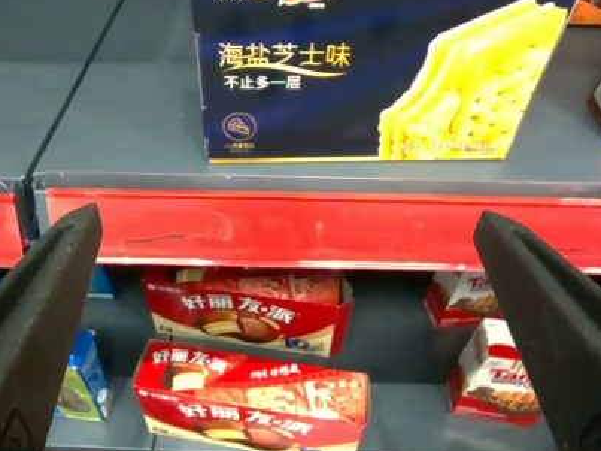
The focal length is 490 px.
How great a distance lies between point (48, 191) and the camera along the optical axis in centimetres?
25.0

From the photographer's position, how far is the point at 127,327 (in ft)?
2.131

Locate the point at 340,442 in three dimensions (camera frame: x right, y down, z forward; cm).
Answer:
(4.2, 23.3, 52.3)

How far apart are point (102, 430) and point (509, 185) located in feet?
1.750

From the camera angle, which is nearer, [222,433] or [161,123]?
[161,123]

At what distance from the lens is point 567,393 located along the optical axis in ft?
0.297

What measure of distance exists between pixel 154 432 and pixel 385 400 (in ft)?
0.943

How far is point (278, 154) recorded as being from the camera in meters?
0.261

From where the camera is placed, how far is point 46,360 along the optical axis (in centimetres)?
8.4

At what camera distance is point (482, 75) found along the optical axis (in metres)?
0.239

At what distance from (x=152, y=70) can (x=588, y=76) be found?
11.64 inches

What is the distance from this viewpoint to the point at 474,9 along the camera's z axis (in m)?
0.216

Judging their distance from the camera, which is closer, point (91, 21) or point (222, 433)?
point (91, 21)

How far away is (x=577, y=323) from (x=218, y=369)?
46.5 centimetres

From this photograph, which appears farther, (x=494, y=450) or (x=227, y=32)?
(x=494, y=450)

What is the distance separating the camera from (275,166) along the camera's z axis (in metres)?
0.261

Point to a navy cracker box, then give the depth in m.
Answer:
(381, 58), 0.228 m

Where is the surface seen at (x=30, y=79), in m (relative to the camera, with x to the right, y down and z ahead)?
(-0.183, -0.099, 0.316)
